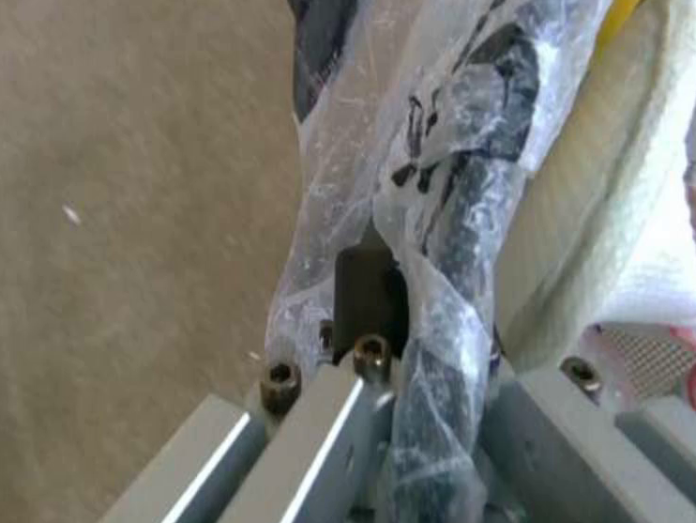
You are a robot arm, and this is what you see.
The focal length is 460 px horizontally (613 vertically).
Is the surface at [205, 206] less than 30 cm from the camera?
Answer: nope
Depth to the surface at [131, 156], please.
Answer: 46.0 cm
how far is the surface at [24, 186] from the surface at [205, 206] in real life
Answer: 18.4 cm
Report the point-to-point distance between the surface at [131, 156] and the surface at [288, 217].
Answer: 16.7 cm
